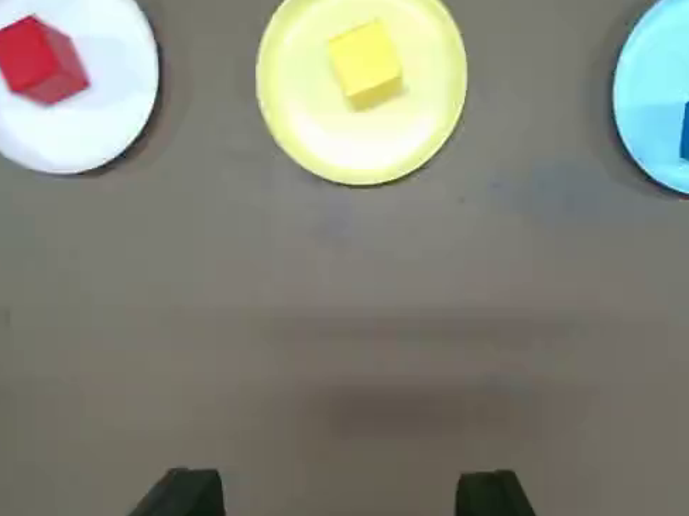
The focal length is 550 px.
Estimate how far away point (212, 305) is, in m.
0.527
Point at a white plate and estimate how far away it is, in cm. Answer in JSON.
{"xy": [81, 134], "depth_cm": 49.9}
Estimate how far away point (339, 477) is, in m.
0.552
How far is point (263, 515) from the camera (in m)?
0.560
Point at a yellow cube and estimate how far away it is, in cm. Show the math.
Location: (363, 54)
Opposite edges: (351, 29), (382, 100)
Span in the image = sqrt((382 - 351)**2 + (100 - 29)**2) = 77 px
True span ~ 6.1 cm
Distance from the camera = focal length * true span / span in the image = 550 * 6.1 / 77 = 43.6 cm
